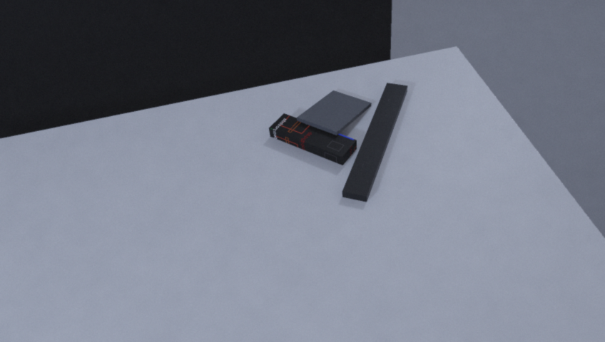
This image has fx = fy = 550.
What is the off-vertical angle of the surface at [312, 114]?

80 degrees

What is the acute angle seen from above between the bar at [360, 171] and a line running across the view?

70 degrees

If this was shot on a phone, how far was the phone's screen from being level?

45 degrees

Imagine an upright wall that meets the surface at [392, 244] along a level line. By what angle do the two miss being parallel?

90 degrees

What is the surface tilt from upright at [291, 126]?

90 degrees

